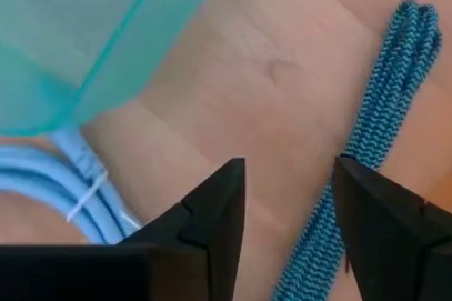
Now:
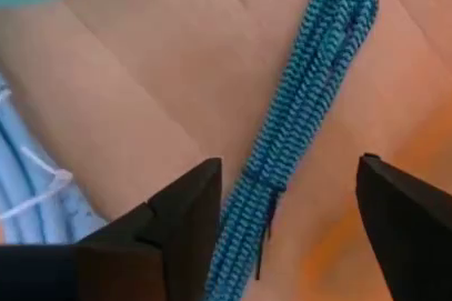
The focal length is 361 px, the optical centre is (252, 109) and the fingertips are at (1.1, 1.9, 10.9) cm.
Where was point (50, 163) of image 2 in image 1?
[138, 223]
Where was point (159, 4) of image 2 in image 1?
[208, 90]
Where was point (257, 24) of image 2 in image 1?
[288, 94]
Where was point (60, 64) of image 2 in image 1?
[141, 147]
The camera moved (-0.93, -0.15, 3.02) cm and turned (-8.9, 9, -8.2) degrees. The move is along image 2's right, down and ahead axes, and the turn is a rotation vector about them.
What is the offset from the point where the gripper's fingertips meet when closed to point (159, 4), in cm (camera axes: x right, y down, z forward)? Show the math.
Match in image 1: (208, 90)
Lens distortion: small
Without the rotation = (208, 90) rotated by (8.9, -9, 8.2) degrees = (155, 21)
Parallax in y = 21 - 4 = 17 px
Pixels from centre = 21 - 109 = -88 px
Depth = (focal length * move down - pixels from centre * move ahead) / parallax = (361 * (-0.15) - (-88) * 3.02) / 17 = (-54.15 - (-265.76)) / 17 = 211.61 / 17 = 12.4 cm
Right of the camera = (x - centre x) * depth / focal length = (159 - 252) * 12.4 / 361 = -3.2 cm
Down from the camera = (y - centre y) * depth / focal length = (4 - 109) * 12.4 / 361 = -3.6 cm
Offset = (right, down, depth) - fingertips = (-3.2, -3.6, 12.4) - (1.1, 1.9, 10.9) = (-4.3, -5.5, 1.5) cm
Between the fingers? no
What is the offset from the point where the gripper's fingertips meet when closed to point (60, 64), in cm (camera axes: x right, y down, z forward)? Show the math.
Match in image 1: (141, 147)
Lens distortion: small
Without the rotation = (141, 147) rotated by (8.9, -9, 8.2) degrees = (75, 70)
Parallax in x = 75 - 60 = 15 px
Pixels from centre = 75 - 252 = -177 px
Depth = (focal length * move right - pixels from centre * move ahead) / parallax = (361 * (-0.93) - (-177) * 3.02) / 15 = (-335.73 - (-534.54)) / 15 = 198.81 / 15 = 13.3 cm
Right of the camera = (x - centre x) * depth / focal length = (60 - 252) * 13.3 / 361 = -7.1 cm
Down from the camera = (y - centre y) * depth / focal length = (64 - 109) * 13.3 / 361 = -1.7 cm
Offset = (right, down, depth) - fingertips = (-7.1, -1.7, 13.3) - (1.1, 1.9, 10.9) = (-8.2, -3.6, 2.4) cm
Between the fingers? no
